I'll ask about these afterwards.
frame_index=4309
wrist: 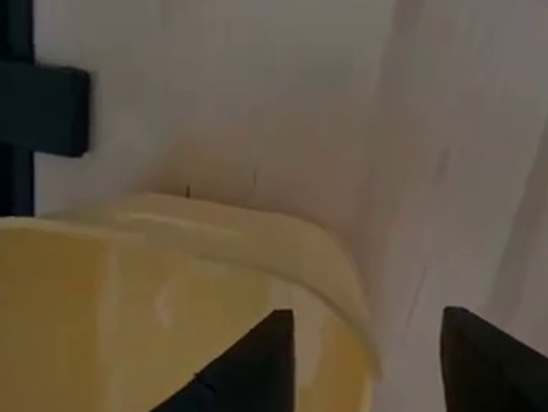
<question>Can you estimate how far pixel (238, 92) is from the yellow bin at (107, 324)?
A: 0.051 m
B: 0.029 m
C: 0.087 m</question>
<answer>C: 0.087 m</answer>
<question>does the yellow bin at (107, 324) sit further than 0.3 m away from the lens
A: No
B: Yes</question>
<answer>A: No</answer>
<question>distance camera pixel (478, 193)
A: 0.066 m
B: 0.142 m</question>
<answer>B: 0.142 m</answer>
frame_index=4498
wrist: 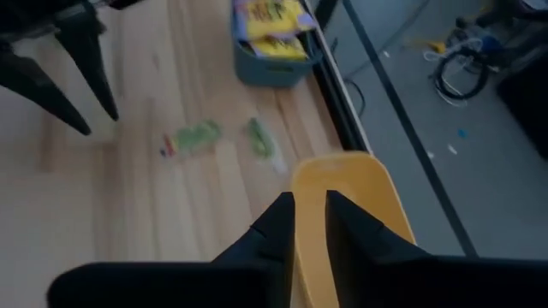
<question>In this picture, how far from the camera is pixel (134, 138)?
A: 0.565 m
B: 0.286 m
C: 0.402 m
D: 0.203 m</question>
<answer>B: 0.286 m</answer>
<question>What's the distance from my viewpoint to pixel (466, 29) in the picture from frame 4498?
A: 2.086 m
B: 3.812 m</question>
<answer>A: 2.086 m</answer>
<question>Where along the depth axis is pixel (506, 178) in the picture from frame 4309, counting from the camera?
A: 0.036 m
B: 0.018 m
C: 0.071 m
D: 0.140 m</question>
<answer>D: 0.140 m</answer>
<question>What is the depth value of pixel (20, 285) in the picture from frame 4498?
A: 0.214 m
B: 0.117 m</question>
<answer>A: 0.214 m</answer>
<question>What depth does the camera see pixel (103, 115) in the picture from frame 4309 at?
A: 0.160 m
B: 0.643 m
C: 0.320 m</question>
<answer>A: 0.160 m</answer>
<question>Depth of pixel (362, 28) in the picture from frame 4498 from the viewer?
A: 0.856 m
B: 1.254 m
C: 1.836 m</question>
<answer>C: 1.836 m</answer>
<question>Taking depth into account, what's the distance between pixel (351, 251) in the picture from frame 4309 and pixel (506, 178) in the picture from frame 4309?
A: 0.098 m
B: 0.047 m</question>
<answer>B: 0.047 m</answer>
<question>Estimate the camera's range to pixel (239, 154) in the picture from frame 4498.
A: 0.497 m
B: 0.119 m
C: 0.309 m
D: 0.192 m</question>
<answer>C: 0.309 m</answer>
